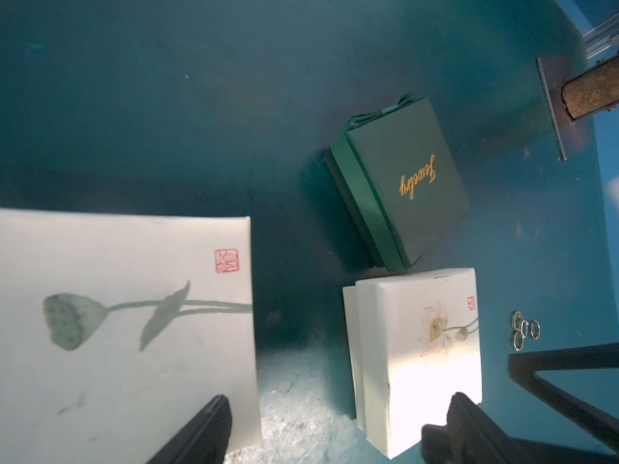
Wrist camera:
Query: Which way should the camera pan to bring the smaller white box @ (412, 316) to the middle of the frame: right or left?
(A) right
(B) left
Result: A
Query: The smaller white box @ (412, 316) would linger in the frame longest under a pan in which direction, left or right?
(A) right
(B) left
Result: A
